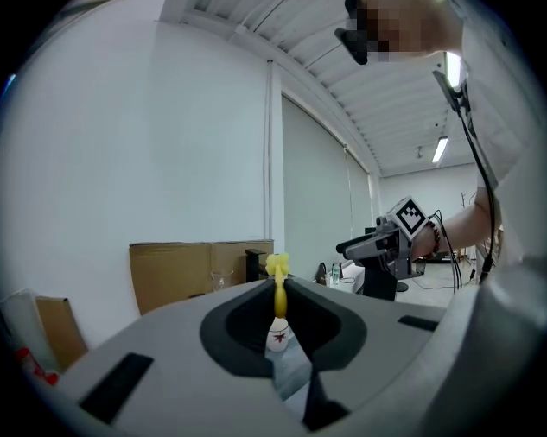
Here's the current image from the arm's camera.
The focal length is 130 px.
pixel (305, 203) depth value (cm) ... 125.6
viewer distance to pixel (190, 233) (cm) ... 46.3
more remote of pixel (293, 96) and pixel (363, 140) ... pixel (363, 140)
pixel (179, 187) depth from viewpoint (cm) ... 44.5
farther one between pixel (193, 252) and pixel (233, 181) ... pixel (233, 181)
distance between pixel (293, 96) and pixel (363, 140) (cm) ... 206.8
